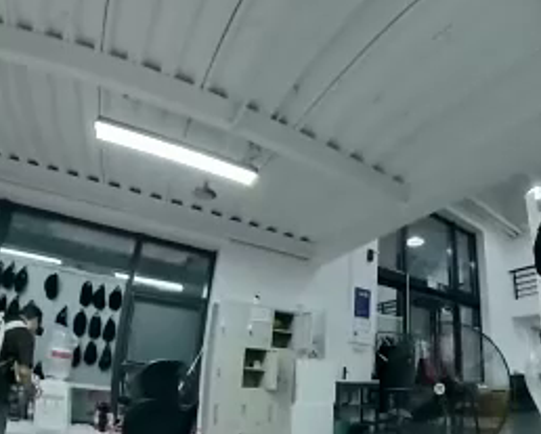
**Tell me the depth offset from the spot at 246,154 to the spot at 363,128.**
-0.55 m

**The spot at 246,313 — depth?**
3.35 m

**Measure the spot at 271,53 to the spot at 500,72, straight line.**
1.40 m

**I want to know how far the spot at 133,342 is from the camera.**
3.48 m

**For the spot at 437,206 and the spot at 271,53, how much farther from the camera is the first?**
0.66 m

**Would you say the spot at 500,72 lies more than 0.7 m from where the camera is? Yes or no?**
yes

